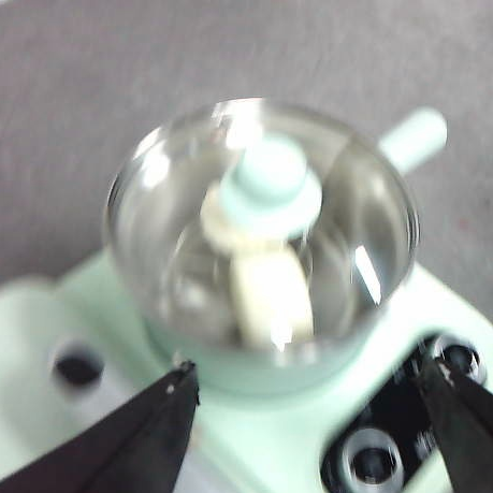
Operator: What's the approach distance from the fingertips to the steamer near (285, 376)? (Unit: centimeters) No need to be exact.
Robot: 9cm
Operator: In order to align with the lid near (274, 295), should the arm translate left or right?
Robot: left
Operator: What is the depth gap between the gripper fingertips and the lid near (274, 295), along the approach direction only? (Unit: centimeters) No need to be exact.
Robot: 12cm
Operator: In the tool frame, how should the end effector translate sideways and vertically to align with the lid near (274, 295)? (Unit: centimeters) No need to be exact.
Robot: 2cm to the left; 4cm down
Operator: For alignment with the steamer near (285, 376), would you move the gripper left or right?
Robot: left
